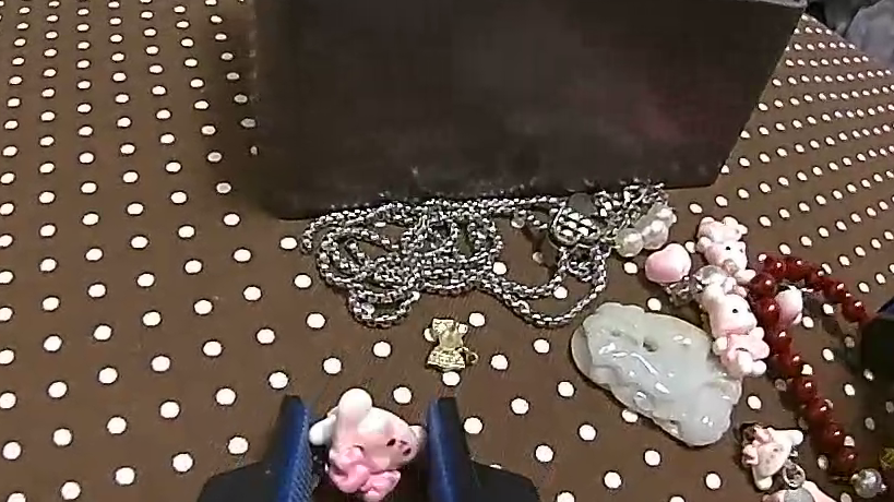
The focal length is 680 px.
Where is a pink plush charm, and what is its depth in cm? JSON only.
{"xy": [368, 443], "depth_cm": 11.9}
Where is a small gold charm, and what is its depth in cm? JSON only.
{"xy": [448, 334], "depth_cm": 14.8}
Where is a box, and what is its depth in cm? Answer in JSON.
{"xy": [472, 19], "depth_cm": 13.3}
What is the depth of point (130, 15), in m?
0.222
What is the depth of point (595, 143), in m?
0.169
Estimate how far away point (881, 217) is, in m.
0.196
